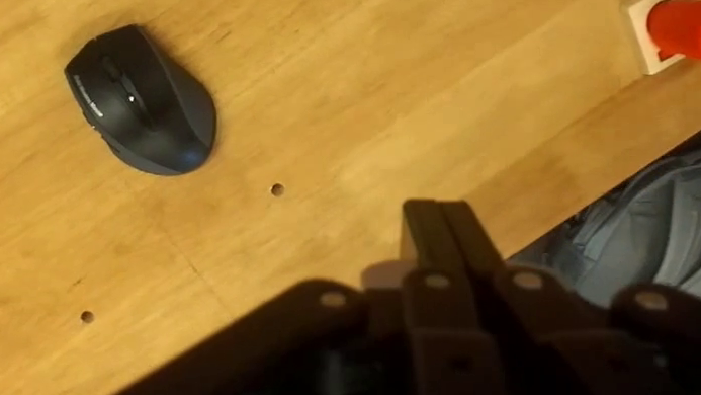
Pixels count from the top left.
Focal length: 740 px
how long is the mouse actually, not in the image 4.0 inches
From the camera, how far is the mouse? 17.8 inches
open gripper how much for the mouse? 2.6 inches
